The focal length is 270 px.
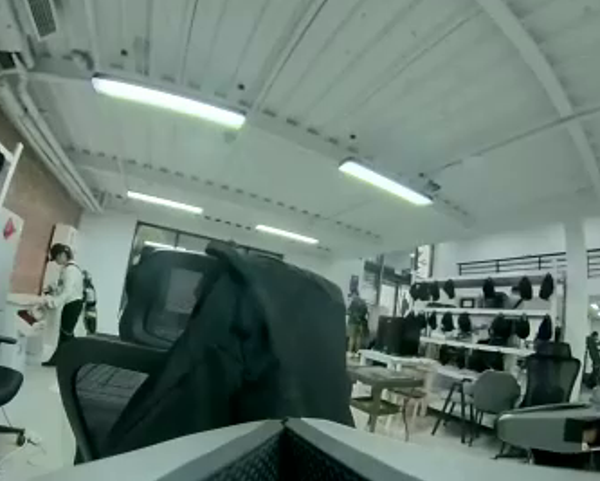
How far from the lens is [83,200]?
419.6 cm

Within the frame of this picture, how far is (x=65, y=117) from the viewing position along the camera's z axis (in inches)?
102.49

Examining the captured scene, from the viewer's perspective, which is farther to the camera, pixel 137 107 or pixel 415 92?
pixel 137 107

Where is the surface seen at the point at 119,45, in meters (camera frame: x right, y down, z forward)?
(-1.413, -1.636, 1.759)

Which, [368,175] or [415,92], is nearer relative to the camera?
[415,92]

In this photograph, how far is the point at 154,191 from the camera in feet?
14.248

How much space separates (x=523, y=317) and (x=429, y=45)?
9.069 ft

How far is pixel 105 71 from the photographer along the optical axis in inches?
77.42

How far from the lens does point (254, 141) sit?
305.6 centimetres

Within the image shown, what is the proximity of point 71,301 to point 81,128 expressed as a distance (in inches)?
86.64

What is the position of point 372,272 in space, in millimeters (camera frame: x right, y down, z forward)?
(1448, 633, 5361)

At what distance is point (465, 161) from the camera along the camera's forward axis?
2762mm

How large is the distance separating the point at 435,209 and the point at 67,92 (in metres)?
4.723

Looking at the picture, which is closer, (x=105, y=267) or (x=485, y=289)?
(x=485, y=289)

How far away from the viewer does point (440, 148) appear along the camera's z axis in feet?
8.842

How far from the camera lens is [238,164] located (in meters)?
3.632

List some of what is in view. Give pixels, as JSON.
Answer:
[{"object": "garment", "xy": [240, 350]}]

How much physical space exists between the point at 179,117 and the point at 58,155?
172.0 centimetres
